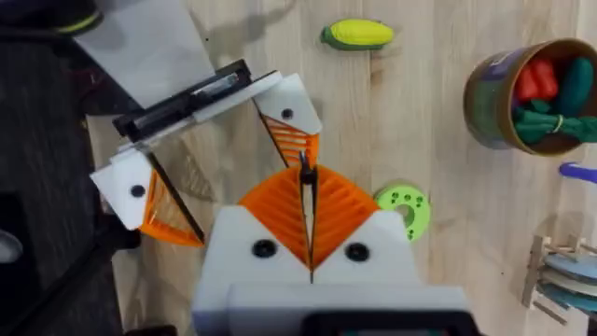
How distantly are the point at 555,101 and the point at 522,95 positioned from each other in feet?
0.16

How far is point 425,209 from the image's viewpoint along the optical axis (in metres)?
0.49

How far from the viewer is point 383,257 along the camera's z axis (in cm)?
13.5

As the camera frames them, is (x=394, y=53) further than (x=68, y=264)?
No

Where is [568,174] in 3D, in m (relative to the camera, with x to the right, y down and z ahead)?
(0.414, 0.017, 0.531)

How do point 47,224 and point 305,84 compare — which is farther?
point 47,224

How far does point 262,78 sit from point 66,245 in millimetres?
1337

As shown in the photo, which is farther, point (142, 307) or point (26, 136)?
point (26, 136)

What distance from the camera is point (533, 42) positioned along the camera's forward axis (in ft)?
1.62

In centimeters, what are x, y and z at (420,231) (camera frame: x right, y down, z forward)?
(17.0, 10.0, 49.4)

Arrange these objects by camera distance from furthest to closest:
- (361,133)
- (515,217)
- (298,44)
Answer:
(515,217) > (361,133) > (298,44)

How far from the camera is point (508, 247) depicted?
55.1cm

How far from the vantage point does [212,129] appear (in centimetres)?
43.8

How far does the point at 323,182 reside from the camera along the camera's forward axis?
17.9 centimetres

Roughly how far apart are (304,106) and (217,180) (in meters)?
0.22

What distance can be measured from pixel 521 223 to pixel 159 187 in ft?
1.79

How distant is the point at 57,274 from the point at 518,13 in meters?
1.56

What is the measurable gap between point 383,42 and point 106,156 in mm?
373

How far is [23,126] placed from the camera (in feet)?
3.76

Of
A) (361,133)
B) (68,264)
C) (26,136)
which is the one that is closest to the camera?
(361,133)

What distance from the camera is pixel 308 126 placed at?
0.28m

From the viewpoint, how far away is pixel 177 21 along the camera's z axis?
7.28 inches

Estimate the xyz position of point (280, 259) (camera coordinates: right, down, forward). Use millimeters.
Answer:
(-9, 37, 131)
